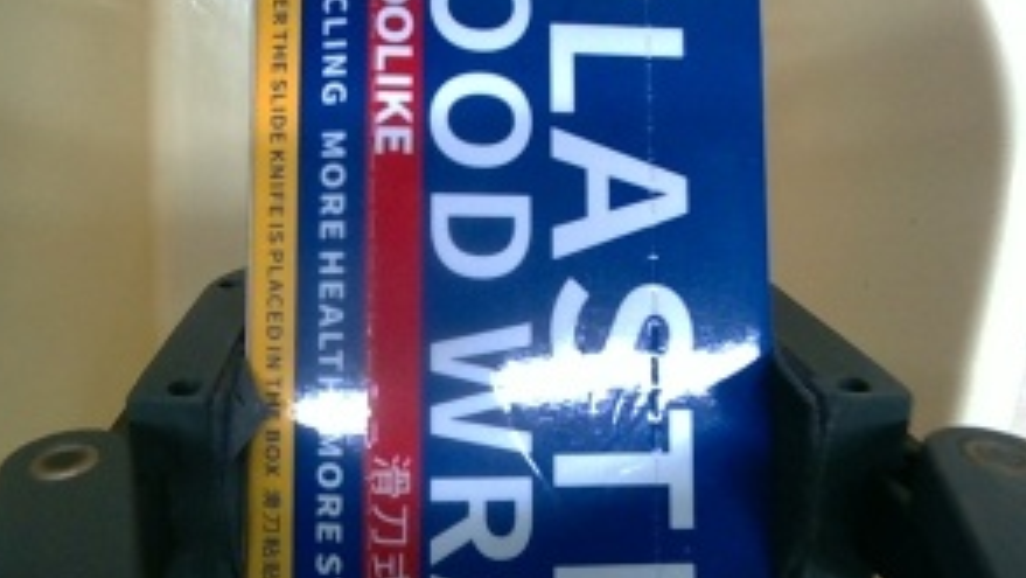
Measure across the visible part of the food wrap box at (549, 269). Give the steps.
Actual size ≈ 5.3 cm
Edge pixels: (253, 269), (765, 269)
Size in the image = 765 - 253 = 512 px
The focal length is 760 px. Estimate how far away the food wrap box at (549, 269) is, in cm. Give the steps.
Depth = focal length * actual size / size in the image = 760 * 5.3 / 512 = 7.9 cm
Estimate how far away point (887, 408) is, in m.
0.069
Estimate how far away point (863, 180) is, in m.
0.128
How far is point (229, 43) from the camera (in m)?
0.230
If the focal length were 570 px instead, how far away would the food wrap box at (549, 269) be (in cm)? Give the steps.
Depth = focal length * actual size / size in the image = 570 * 5.3 / 512 = 5.9 cm
